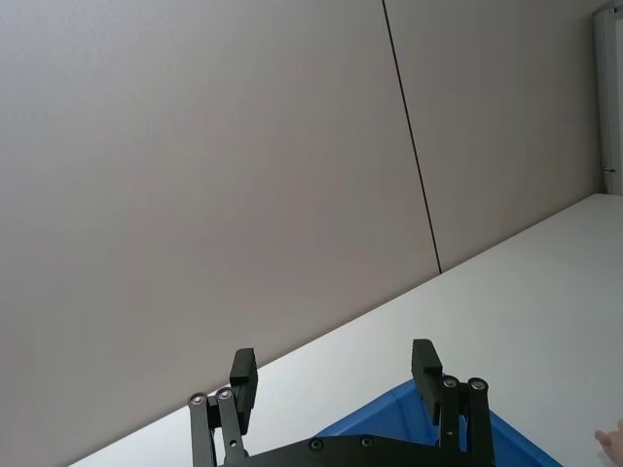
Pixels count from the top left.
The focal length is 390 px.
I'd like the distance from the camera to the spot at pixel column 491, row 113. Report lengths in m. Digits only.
0.672
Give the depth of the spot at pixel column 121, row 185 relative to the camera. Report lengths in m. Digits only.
0.462
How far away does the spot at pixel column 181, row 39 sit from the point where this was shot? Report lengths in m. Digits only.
0.464
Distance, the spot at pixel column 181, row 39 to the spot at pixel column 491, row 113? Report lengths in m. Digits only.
0.518
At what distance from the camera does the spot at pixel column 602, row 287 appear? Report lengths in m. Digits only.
0.525
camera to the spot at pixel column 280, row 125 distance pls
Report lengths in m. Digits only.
0.530
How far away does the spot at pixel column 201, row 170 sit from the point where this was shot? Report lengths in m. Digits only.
0.498
